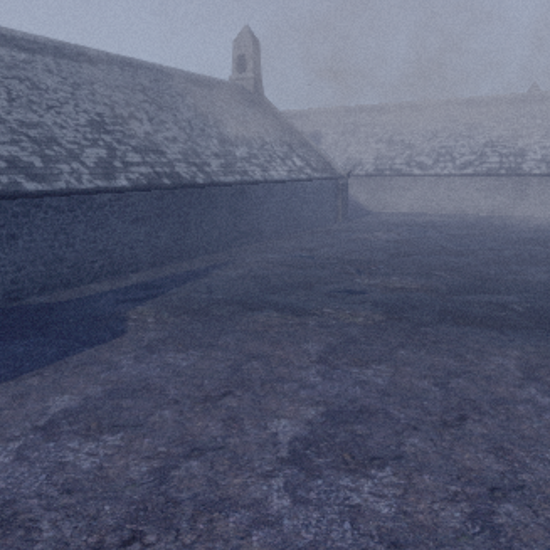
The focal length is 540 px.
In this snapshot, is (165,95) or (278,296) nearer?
(278,296)

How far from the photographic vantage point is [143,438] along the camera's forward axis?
286 inches

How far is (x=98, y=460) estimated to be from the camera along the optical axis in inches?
265

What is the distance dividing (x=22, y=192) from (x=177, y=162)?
788cm

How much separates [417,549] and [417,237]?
881 inches

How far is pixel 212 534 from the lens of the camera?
555 cm

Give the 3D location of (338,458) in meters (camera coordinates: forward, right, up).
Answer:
(6.94, 0.71, -2.07)

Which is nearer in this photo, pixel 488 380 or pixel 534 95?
pixel 488 380

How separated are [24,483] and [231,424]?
8.63 ft

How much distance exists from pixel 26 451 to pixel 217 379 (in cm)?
318

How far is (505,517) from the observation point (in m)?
5.99

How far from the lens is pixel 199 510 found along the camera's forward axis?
232 inches

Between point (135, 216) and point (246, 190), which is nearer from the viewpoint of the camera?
point (135, 216)

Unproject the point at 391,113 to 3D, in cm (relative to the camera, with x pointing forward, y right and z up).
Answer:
(4614, 1003, 1426)

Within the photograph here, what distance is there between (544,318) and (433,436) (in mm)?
6842

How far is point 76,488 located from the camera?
615 cm

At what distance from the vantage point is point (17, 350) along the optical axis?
10.3 meters

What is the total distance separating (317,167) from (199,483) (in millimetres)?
27150

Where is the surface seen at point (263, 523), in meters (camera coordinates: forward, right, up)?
(5.73, -0.15, -2.32)

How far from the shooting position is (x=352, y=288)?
1584cm

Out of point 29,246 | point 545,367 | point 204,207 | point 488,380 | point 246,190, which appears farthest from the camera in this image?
point 246,190

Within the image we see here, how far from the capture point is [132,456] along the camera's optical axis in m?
6.82

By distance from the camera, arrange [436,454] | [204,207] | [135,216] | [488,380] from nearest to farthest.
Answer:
[436,454] < [488,380] < [135,216] < [204,207]
